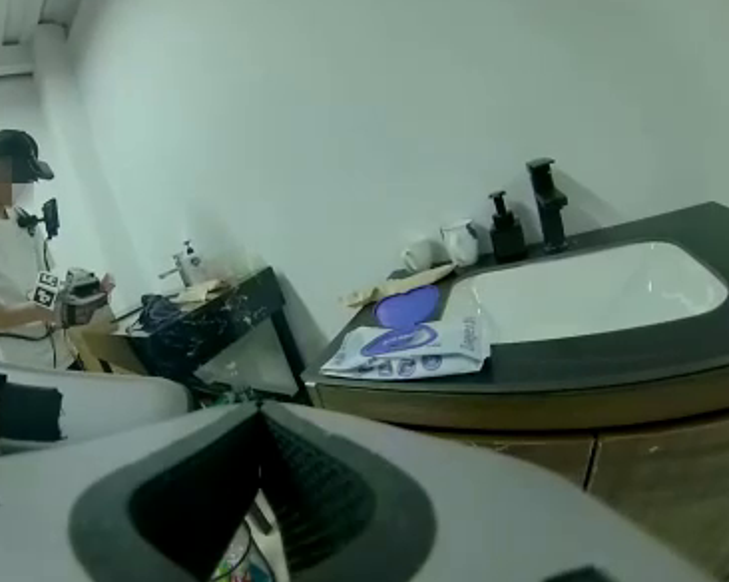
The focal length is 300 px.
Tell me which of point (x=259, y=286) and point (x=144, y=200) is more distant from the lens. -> point (x=144, y=200)
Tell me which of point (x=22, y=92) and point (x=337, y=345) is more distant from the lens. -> point (x=22, y=92)
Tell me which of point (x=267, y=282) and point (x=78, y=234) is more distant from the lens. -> point (x=78, y=234)
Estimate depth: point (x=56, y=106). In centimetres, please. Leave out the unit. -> 94.1
